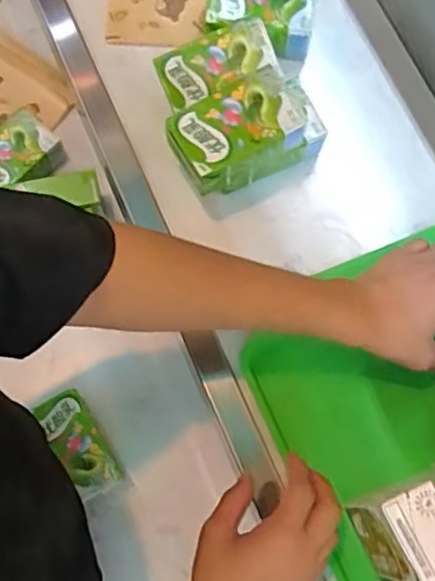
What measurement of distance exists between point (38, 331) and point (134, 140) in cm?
31.6

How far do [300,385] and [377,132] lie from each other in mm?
273

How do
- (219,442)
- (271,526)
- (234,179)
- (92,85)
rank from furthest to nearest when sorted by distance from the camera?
(92,85) → (219,442) → (234,179) → (271,526)

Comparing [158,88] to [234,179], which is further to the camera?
[158,88]

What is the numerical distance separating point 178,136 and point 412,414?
0.322m

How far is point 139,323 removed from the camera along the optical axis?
1.433ft

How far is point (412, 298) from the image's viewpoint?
1.666 ft

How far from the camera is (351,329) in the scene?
0.491 meters

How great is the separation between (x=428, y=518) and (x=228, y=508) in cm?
13.9

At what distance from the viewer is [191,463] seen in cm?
66.0

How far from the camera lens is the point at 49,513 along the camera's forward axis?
0.411 meters

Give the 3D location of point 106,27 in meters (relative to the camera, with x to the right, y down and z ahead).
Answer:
(-0.119, -0.273, 0.688)

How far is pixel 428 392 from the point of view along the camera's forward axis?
0.586 meters

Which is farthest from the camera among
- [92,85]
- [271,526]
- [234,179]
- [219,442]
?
[92,85]

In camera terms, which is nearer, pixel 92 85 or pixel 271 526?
pixel 271 526

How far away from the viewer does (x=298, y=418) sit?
56.1cm

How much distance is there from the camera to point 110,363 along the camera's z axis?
0.695 m

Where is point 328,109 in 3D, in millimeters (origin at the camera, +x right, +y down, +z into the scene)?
(110, -178, 665)

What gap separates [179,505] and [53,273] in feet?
1.280

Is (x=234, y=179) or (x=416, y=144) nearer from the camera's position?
(x=234, y=179)

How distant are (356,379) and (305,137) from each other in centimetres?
22.8

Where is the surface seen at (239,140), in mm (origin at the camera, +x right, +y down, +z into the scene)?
(17, -127, 563)

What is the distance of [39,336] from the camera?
39.5 cm
